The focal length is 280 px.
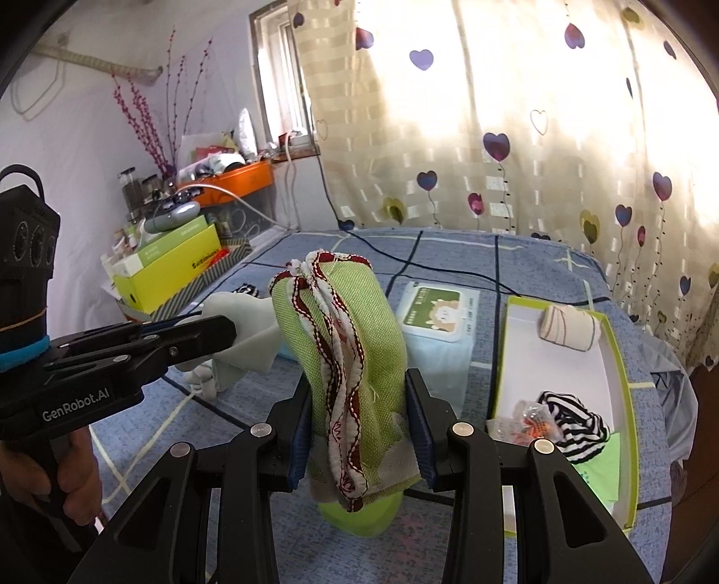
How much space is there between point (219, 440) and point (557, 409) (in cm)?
33.3

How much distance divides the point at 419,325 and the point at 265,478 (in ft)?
0.67

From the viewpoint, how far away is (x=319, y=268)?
0.390 ft

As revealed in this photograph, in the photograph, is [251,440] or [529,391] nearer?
[251,440]

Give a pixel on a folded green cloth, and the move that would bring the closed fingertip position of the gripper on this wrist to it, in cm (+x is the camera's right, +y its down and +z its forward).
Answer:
(346,355), offset (-0.5, -1.9, -3.2)

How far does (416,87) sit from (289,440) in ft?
1.98

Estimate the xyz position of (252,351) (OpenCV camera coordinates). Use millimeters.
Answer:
(-58, 25, 142)

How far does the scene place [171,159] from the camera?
28.33 inches

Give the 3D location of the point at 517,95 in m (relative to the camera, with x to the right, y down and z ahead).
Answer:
(0.304, -0.403, 0.348)

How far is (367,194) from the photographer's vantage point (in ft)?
1.98

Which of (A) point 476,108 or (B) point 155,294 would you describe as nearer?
(A) point 476,108

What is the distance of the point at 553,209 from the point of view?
453mm

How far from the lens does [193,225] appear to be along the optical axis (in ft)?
1.81

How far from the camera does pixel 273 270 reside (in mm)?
531

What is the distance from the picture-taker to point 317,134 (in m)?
0.54

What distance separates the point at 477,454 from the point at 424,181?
580 millimetres

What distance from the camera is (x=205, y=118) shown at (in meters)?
0.69

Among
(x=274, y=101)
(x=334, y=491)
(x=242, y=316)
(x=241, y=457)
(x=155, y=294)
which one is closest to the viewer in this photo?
(x=241, y=457)
